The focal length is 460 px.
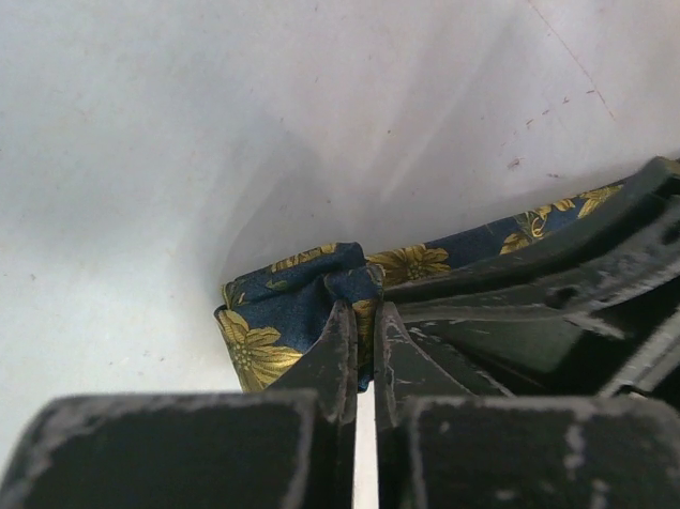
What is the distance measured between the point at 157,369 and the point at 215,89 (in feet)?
0.324

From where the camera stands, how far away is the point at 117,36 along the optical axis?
0.137 meters

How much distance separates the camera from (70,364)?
155 mm

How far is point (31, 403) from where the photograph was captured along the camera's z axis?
6.02 inches

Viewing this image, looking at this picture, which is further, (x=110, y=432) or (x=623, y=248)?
(x=623, y=248)

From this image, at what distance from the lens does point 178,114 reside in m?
0.149

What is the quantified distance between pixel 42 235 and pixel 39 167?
0.066 feet

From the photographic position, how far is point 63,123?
0.137 m

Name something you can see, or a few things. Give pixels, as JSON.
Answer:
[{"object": "tie", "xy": [273, 319]}]

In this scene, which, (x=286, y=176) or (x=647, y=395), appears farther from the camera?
(x=286, y=176)

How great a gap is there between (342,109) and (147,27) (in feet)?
0.222

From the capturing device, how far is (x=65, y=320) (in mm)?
151

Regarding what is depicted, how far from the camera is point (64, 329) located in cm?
15.1

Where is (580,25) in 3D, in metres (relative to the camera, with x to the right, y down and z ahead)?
(0.118, -0.113, 0.215)

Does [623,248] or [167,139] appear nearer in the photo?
[623,248]

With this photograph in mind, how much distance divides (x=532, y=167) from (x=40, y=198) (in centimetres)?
20.5

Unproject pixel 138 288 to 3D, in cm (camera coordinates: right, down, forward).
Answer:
(-6.6, 1.1, 15.8)

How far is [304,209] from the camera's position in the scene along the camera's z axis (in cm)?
17.6
